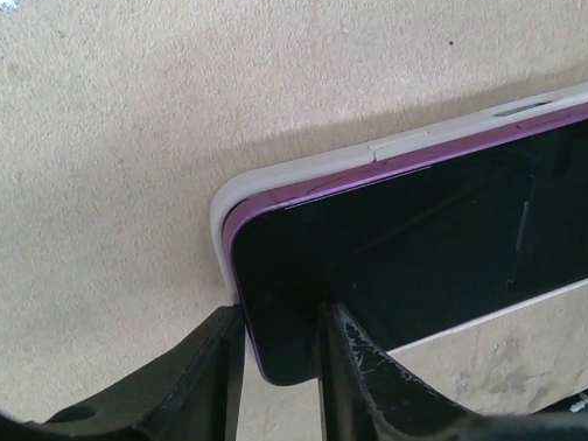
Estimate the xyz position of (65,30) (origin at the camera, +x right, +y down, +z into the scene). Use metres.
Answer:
(-0.053, -0.044, 0.119)

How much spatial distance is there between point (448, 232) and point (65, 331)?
4.74 inches

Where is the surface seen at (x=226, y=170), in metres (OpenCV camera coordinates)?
(-0.019, -0.014, 0.143)

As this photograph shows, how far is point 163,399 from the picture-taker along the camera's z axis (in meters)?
0.08

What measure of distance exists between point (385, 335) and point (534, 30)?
4.12 inches

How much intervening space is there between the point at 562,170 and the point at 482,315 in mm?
57

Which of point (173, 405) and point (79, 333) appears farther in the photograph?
point (79, 333)

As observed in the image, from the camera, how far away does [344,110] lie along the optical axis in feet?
0.47

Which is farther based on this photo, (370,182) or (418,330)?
(418,330)

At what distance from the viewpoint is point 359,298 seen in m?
0.15

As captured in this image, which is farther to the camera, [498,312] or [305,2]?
[498,312]

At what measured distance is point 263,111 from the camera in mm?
138

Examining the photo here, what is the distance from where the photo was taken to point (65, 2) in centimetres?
11.7

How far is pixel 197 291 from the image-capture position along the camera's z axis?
0.521 feet

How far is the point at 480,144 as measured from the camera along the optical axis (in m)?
0.14

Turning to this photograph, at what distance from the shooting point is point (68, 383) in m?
0.16

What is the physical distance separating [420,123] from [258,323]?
0.08 metres
